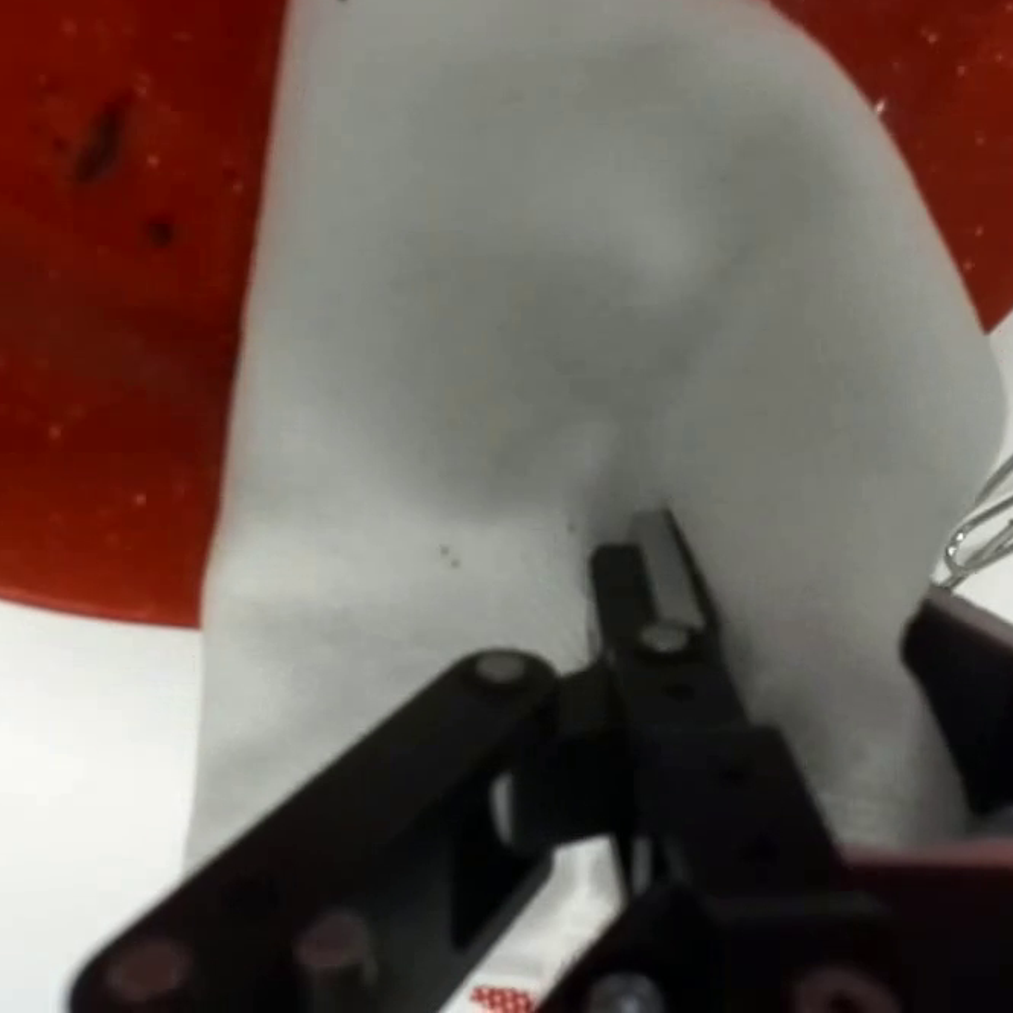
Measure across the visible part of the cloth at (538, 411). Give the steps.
Actual span ≈ 10.5 cm
Edges: (235, 390), (999, 443)
Apparent span = √((999 - 235)² + (443 - 390)²) = 766 px
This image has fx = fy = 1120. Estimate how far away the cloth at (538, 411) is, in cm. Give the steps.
Distance from the camera = focal length × actual span / apparent span = 1120 × 10.5 / 766 = 15.4 cm
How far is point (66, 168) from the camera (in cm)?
15.5
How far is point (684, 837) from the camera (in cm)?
8.7
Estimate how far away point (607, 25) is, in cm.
14.8
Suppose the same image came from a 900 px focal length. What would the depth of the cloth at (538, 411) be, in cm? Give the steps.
Distance from the camera = focal length × actual span / apparent span = 900 × 10.5 / 766 = 12.3 cm
